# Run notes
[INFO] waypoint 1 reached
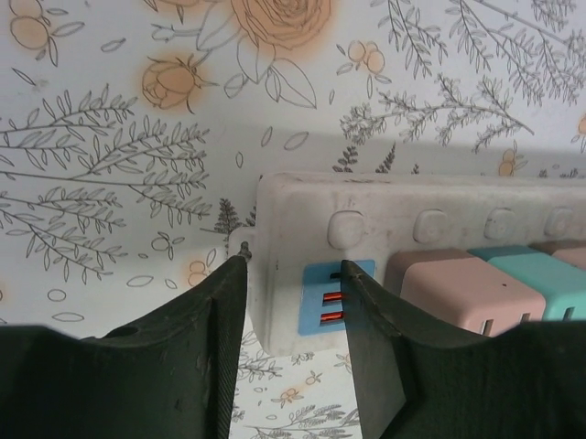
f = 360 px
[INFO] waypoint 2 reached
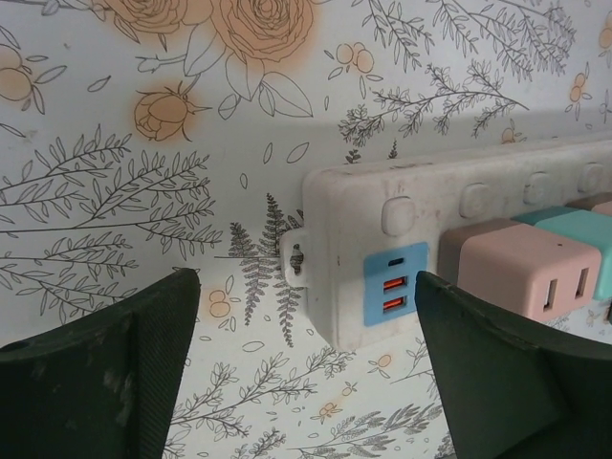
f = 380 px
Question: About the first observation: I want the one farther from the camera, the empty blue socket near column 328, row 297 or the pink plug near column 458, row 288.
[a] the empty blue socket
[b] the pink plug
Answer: [a] the empty blue socket

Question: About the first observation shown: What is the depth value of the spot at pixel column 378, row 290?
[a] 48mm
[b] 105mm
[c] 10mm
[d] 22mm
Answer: [b] 105mm

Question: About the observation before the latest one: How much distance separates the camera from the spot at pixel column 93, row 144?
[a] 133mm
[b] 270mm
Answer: [a] 133mm

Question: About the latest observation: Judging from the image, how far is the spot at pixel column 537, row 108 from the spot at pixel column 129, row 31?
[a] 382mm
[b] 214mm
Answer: [b] 214mm

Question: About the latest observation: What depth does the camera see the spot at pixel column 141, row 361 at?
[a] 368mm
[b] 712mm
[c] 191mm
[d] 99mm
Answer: [d] 99mm

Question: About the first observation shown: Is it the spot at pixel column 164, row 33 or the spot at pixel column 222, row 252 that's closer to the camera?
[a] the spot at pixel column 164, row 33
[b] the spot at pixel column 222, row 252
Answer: [a] the spot at pixel column 164, row 33

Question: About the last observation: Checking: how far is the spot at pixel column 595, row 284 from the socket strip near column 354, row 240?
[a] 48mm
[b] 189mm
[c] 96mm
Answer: [c] 96mm

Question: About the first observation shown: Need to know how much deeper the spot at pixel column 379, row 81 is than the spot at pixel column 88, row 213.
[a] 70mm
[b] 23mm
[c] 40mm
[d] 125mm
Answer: [b] 23mm

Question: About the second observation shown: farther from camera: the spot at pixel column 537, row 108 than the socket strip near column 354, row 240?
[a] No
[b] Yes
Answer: [b] Yes

